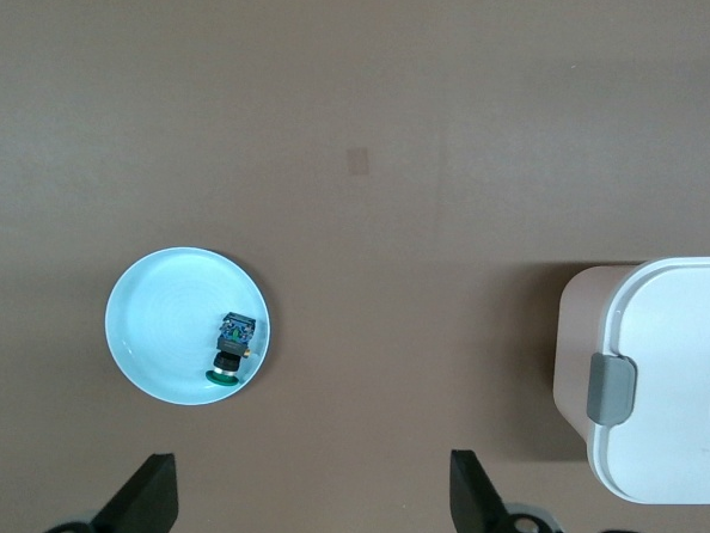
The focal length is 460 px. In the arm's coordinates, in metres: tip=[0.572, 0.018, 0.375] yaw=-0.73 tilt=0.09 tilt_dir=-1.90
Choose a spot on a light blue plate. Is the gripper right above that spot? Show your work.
Light blue plate: pixel (164, 317)
Going straight down, the gripper lands at: (325, 283)
Error right in the picture ≈ -0.189 m
Error up in the picture ≈ -0.033 m
Picture right, in the arm's axes = (cos(yaw), sin(yaw)) = (cos(-0.73), sin(-0.73)) = (0.745, -0.667)
Picture up, in the arm's axes = (-sin(yaw), cos(yaw)) = (0.667, 0.745)
Move = error right * picture right + error up * picture up = -0.189 * (0.745, -0.667) + (-0.033) * (0.667, 0.745) = (-0.163, 0.101) m
Goal = tip + move = (0.572, 0.018) + (-0.163, 0.101) = (0.409, 0.119) m
Distance to move = sqrt((-0.163)^2 + 0.101^2) = 0.192 m
Lined up (within 0.02 m)? 0.192 >= 0.02, so no
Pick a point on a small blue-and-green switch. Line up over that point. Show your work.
Small blue-and-green switch: pixel (232, 347)
Going straight down, the gripper lands at: (325, 283)
Error right in the picture ≈ -0.106 m
Error up in the picture ≈ -0.064 m
Picture right, in the arm's axes = (cos(yaw), sin(yaw)) = (cos(-0.73), sin(-0.73)) = (0.745, -0.667)
Picture up, in the arm's axes = (-sin(yaw), cos(yaw)) = (0.667, 0.745)
Move = error right * picture right + error up * picture up = -0.106 * (0.745, -0.667) + (-0.064) * (0.667, 0.745) = (-0.122, 0.023) m
Goal = tip + move = (0.572, 0.018) + (-0.122, 0.023) = (0.450, 0.041) m
Distance to move = sqrt((-0.122)^2 + 0.023^2) = 0.124 m
Already lined up (within 0.02 m)? 0.124 >= 0.02, so no
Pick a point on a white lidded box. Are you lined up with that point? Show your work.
White lidded box: pixel (677, 388)
Going straight down, the gripper lands at: (325, 283)
Error right in the picture ≈ 0.312 m
Error up in the picture ≈ -0.078 m
Picture right, in the arm's axes = (cos(yaw), sin(yaw)) = (cos(-0.73), sin(-0.73)) = (0.745, -0.667)
Picture up, in the arm's axes = (-sin(yaw), cos(yaw)) = (0.667, 0.745)
Move = error right * picture right + error up * picture up = 0.312 * (0.745, -0.667) + (-0.078) * (0.667, 0.745) = (0.180, -0.266) m
Goal = tip + move = (0.572, 0.018) + (0.180, -0.266) = (0.752, -0.248) m
Distance to move = sqrt(0.180^2 + (-0.266)^2) = 0.321 m
Lined up (within 0.02 m)? 0.321 >= 0.02, so no
